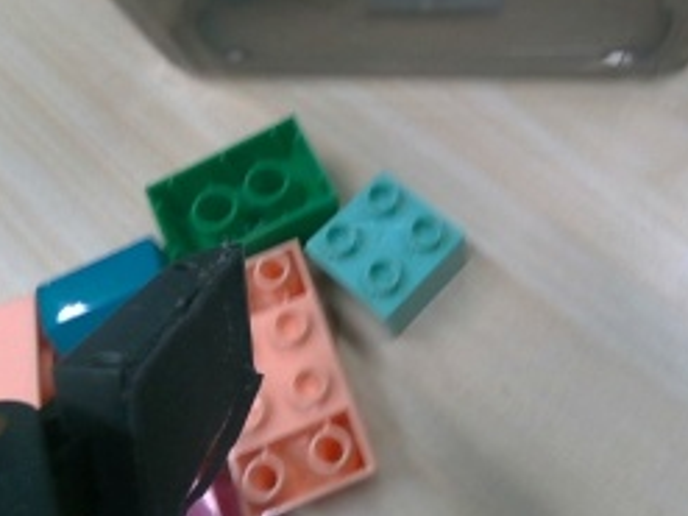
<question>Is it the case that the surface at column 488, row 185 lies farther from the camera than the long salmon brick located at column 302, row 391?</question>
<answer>Yes</answer>
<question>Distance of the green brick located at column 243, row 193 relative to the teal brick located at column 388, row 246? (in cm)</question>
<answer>As the crow flies, the teal brick located at column 388, row 246 to the green brick located at column 243, row 193 is 4.9 centimeters.</answer>
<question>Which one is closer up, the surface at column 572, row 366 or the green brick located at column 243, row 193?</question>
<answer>Depth-wise, of the surface at column 572, row 366 and the green brick located at column 243, row 193, the nearer is the surface at column 572, row 366.</answer>
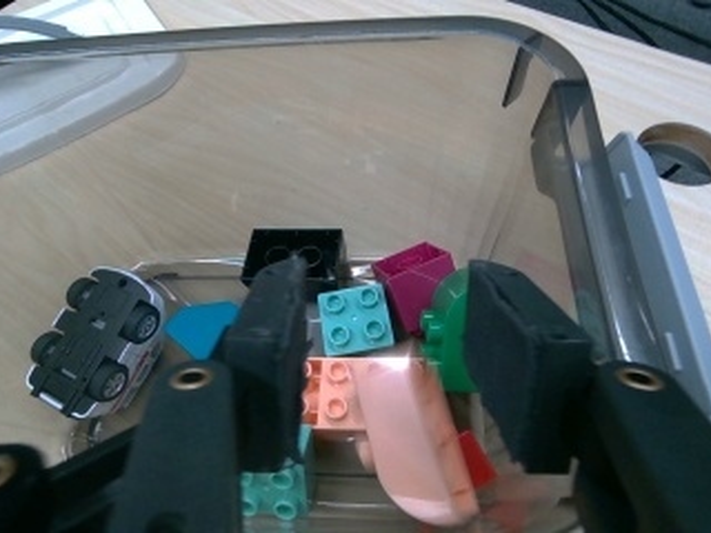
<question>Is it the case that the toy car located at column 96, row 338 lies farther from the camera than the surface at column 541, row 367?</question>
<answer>Yes</answer>
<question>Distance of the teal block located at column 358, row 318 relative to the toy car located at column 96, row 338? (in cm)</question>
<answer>As the crow flies, the toy car located at column 96, row 338 to the teal block located at column 358, row 318 is 11.7 centimeters.</answer>
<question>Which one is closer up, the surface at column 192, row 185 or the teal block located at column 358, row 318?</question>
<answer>Depth-wise, of the surface at column 192, row 185 and the teal block located at column 358, row 318, the nearer is the teal block located at column 358, row 318.</answer>
